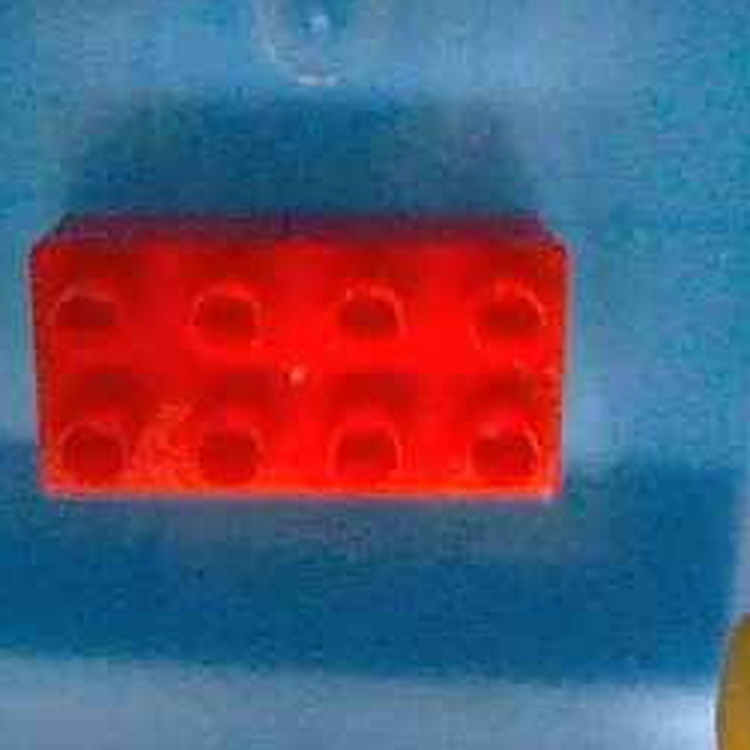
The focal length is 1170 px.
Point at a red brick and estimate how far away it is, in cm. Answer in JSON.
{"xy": [303, 360], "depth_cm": 13.9}
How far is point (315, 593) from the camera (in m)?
0.166
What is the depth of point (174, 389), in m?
0.140
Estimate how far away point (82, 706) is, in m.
0.169
